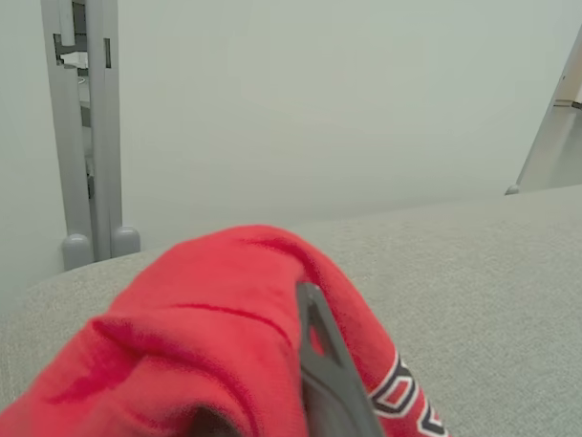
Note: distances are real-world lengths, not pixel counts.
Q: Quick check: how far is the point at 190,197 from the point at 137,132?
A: 13.0 cm
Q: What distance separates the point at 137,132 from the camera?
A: 64.8 cm
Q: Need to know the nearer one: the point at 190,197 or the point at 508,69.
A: the point at 190,197
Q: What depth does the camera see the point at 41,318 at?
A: 34.0 cm
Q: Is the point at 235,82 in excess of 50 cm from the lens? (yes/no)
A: yes
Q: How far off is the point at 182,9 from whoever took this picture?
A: 61.4 cm
